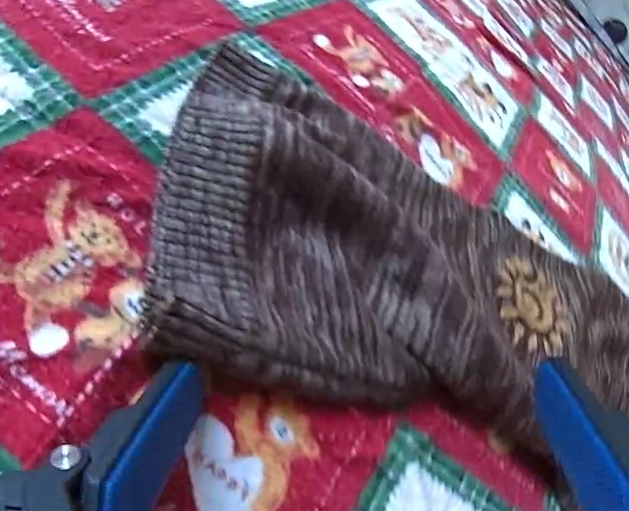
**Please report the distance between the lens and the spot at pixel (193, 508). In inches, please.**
about 3.7 inches

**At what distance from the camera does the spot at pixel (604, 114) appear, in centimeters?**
about 53.0 centimeters

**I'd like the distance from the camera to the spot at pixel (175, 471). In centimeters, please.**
about 9.6 centimeters

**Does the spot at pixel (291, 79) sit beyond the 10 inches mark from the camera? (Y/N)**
N

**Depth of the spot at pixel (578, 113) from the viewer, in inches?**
about 16.8 inches

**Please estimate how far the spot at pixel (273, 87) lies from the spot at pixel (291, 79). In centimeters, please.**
about 1.0 centimeters

